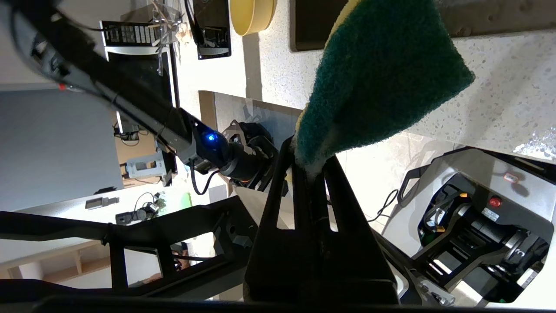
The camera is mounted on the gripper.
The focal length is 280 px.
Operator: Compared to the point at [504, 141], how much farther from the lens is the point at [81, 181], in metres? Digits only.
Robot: 1.23
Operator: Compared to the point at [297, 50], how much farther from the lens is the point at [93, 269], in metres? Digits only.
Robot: 4.19
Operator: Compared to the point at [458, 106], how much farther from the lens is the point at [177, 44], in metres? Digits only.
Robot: 0.97
